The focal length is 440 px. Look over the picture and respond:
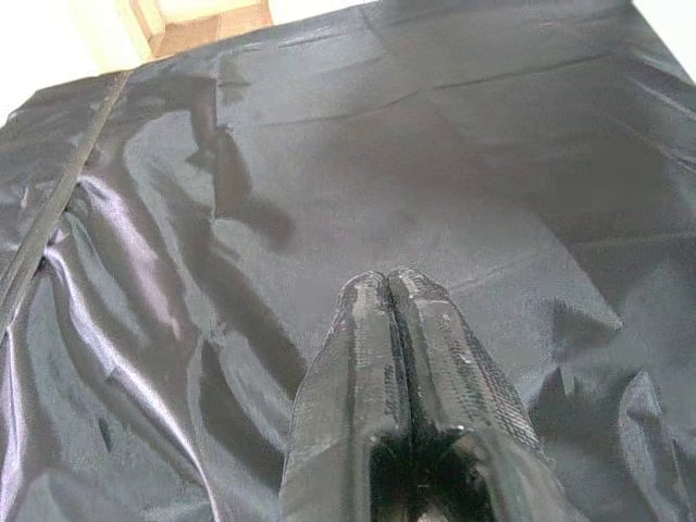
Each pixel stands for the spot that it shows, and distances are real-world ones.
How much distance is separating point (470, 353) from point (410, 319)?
0.011m

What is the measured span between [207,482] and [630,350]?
0.187 m

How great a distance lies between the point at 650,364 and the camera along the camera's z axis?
0.617 feet

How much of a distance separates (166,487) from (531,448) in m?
0.173

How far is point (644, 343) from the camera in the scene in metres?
0.195

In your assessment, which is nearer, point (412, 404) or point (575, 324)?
point (412, 404)

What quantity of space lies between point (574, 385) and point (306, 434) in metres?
0.166

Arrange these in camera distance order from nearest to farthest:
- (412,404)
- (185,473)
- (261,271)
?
(412,404), (185,473), (261,271)

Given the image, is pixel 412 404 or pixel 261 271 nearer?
pixel 412 404

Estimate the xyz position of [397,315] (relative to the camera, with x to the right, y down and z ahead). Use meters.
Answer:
(0.008, 0.010, 0.076)

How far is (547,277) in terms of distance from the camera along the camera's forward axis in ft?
0.734

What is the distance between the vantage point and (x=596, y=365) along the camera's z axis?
19.3cm

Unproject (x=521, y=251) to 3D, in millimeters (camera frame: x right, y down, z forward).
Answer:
(91, -5, 237)

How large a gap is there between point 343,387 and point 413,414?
0.011 metres

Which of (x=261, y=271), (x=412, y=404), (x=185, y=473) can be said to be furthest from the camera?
(x=261, y=271)

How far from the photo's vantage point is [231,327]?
223 mm

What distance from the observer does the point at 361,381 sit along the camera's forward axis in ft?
0.206

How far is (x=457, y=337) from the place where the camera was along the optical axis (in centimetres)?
6.9

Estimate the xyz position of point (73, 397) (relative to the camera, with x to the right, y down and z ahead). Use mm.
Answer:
(-133, 65, 210)

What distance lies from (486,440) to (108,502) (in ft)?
0.612

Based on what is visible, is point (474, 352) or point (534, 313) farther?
point (534, 313)

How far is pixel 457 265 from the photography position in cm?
23.9

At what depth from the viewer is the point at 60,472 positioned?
0.188 metres
